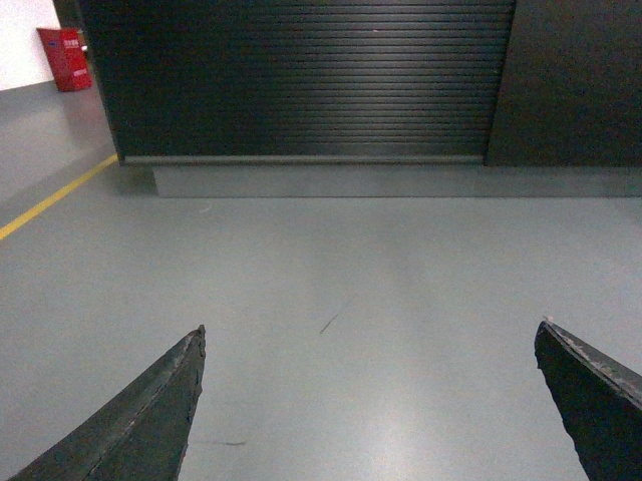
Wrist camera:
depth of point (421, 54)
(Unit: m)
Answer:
Looks like 1.28m.
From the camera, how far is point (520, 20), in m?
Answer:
Its depth is about 1.20m.
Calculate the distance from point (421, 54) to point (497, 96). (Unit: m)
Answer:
Around 0.29m.
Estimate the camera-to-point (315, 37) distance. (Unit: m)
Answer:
Approximately 1.29m.
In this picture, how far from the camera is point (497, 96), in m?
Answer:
Around 1.34m.
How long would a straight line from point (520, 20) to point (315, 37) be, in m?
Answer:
approx 0.62m
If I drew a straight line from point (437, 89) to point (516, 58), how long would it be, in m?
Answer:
I'd say 0.25m.
